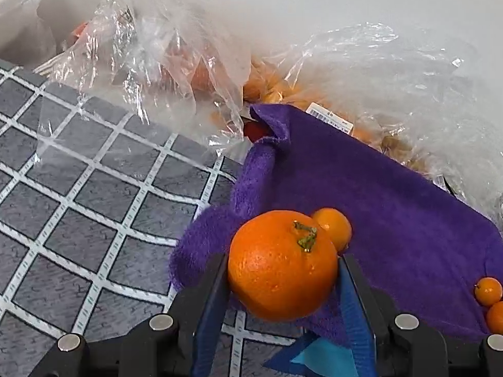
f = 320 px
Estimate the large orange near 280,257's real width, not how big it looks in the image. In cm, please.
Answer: 3.8 cm
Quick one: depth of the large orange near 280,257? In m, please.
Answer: 0.102 m
